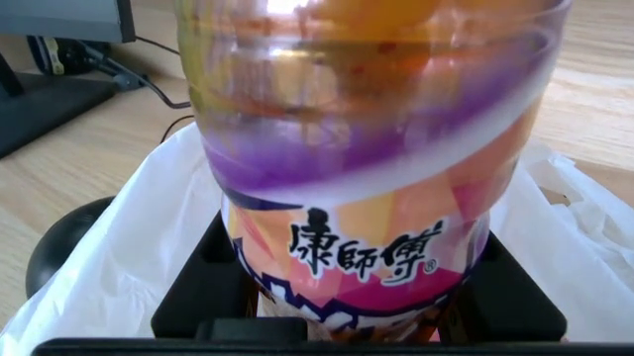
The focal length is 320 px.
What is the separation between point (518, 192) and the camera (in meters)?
0.19

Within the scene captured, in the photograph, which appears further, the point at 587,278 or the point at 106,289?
the point at 587,278

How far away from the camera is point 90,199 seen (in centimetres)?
28.6

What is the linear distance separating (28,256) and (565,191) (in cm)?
35.3

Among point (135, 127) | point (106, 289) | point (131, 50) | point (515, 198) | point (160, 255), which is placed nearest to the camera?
point (106, 289)

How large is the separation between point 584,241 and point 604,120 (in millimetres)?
208

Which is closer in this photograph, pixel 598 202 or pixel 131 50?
pixel 598 202

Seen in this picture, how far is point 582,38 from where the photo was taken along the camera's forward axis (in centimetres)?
27.5

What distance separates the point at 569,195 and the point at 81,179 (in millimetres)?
379

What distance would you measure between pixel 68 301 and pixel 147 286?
0.04 metres

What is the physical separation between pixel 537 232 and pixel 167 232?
0.19m

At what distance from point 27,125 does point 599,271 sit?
1.654 ft

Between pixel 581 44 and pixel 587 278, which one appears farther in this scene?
pixel 581 44

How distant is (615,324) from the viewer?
0.15 meters

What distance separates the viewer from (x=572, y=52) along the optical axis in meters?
0.28

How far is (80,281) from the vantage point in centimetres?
11.7

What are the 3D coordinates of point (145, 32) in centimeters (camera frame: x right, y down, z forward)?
(-22.3, -20.0, 44.2)

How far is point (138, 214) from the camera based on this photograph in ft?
0.44

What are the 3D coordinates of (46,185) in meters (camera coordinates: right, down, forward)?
(-0.241, 0.004, 0.301)

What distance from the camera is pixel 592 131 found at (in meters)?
0.31

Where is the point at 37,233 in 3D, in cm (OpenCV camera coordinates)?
(-21.0, 4.1, 25.5)

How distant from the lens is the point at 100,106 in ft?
1.39

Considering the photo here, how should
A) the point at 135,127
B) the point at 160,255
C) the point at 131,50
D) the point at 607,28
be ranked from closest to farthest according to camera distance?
the point at 160,255 < the point at 607,28 < the point at 135,127 < the point at 131,50
